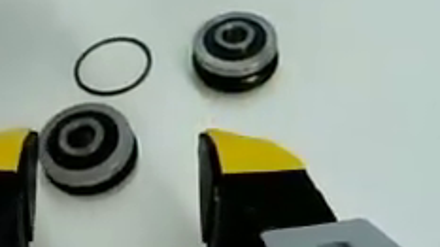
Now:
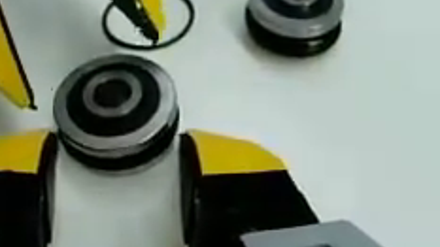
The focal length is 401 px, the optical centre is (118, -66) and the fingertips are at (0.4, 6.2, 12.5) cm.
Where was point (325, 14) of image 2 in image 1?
[260, 52]
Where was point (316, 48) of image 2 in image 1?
[254, 82]
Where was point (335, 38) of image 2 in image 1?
[272, 70]
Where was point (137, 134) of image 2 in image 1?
[102, 166]
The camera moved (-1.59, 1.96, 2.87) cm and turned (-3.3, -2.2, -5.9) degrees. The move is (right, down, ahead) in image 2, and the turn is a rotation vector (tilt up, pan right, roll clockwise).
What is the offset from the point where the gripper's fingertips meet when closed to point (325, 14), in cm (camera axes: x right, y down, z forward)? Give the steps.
Same point in image 1: (260, 52)
Lens distortion: too large to triangulate
Estimated depth ~ 14.3 cm
Right of the camera ~ 8.3 cm
Down from the camera ~ 3.2 cm
Offset = (right, down, depth) - fingertips = (8.3, 3.2, 14.3) - (0.4, 6.2, 12.5) = (7.9, -3.0, 1.8) cm
Between the fingers? no
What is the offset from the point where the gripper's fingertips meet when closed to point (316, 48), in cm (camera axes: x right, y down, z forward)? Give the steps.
Same point in image 1: (254, 82)
Lens distortion: too large to triangulate
Estimated depth ~ 14.2 cm
Right of the camera ~ 7.9 cm
Down from the camera ~ 4.6 cm
Offset = (right, down, depth) - fingertips = (7.9, 4.6, 14.2) - (0.4, 6.2, 12.5) = (7.5, -1.6, 1.7) cm
Between the fingers? no
